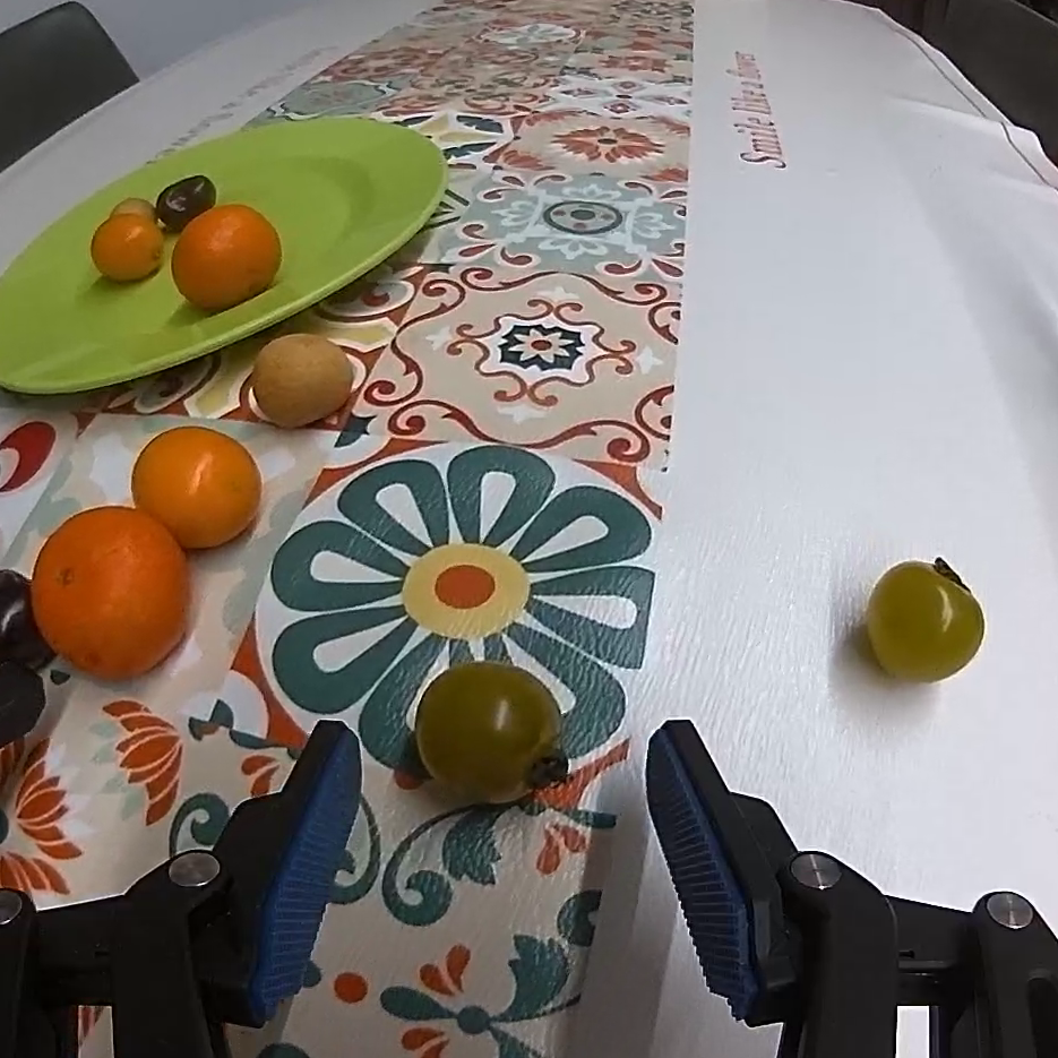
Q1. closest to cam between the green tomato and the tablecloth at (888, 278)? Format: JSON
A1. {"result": "green tomato"}

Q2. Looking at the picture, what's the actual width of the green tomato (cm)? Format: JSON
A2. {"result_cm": 2.8}

